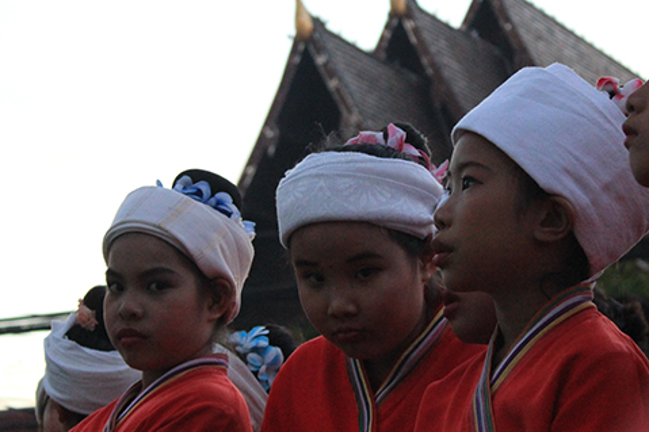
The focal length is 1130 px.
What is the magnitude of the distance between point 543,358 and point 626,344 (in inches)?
6.0

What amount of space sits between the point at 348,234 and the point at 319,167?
22cm

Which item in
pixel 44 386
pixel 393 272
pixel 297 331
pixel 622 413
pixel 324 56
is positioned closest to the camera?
pixel 622 413

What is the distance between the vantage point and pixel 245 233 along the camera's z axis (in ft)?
11.3

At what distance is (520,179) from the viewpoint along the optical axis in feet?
7.39

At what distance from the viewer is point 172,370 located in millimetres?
3140

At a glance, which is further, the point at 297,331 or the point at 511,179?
the point at 297,331

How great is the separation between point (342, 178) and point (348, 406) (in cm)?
56

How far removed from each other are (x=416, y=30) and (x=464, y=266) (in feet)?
33.6

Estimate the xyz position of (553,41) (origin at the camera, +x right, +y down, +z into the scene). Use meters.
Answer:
(3.00, -2.29, 14.70)

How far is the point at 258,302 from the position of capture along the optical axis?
10469 mm

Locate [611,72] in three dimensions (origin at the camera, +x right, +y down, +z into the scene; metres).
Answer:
(4.10, -2.05, 15.99)

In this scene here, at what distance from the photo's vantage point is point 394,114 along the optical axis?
37.2ft

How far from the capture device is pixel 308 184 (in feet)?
9.19

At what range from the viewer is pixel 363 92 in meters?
11.3

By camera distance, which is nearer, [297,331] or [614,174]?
[614,174]

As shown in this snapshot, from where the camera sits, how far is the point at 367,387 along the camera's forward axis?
268 cm

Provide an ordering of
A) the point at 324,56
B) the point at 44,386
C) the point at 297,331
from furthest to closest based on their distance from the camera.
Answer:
the point at 324,56
the point at 297,331
the point at 44,386

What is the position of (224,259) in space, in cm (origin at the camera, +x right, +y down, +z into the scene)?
(-29, 13, 330)

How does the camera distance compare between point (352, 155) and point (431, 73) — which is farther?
point (431, 73)

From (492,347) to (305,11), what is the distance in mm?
9841

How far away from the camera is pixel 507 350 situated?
87.3 inches

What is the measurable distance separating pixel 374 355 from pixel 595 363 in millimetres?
835
